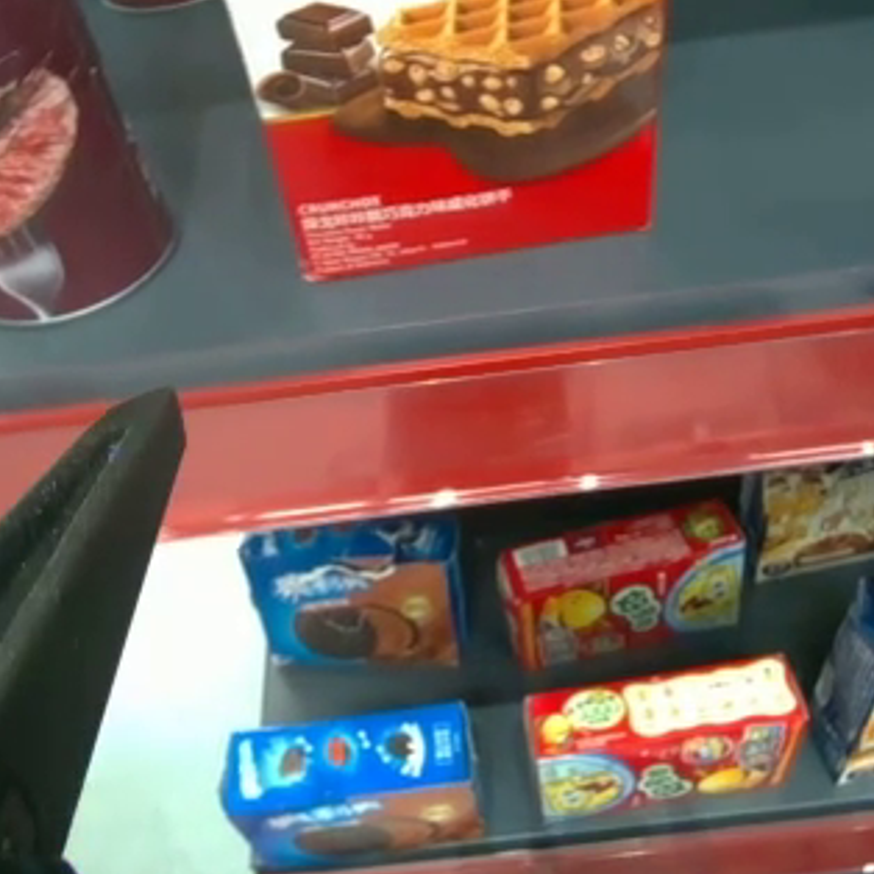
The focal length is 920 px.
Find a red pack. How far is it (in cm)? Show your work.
Pixel: (624, 583)
Opposite edges: (507, 610), (743, 559)
Span in pixels = sqrt((743 - 507)^2 + (610 - 559)^2) = 241 px
True span: about 15.2 cm
Depth = focal length * true span / span in pixels = 920 * 15.2 / 241 = 58.0 cm
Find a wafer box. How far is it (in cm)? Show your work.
Pixel: (452, 82)
Opposite edges: (265, 125), (655, 125)
Span in pixels = 655 - 265 = 390 px
True span: about 9.6 cm
Depth = focal length * true span / span in pixels = 920 * 9.6 / 390 = 22.6 cm
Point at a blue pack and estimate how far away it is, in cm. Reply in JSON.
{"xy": [346, 789], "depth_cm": 48.9}
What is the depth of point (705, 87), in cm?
29.2
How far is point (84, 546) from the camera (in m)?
0.097
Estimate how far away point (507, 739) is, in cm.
57.0
